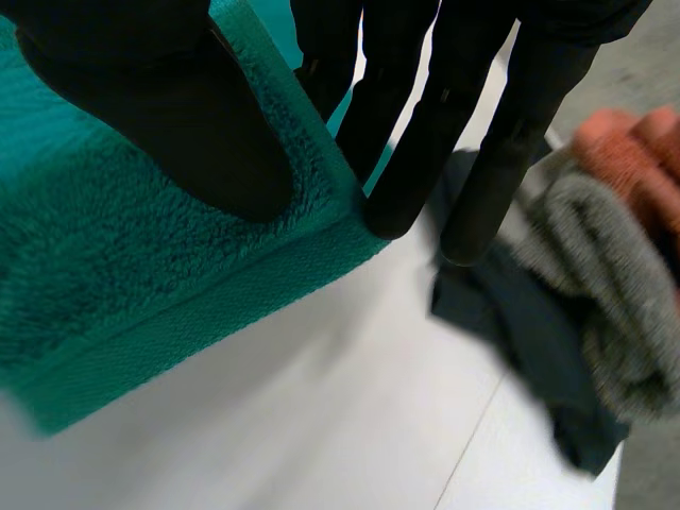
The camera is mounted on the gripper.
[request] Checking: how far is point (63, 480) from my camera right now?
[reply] Point (63, 480) sits about 133 mm away.
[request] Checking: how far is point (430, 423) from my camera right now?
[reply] Point (430, 423) sits about 230 mm away.
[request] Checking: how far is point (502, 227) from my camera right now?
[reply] Point (502, 227) sits about 263 mm away.
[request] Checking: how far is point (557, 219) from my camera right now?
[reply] Point (557, 219) sits about 238 mm away.
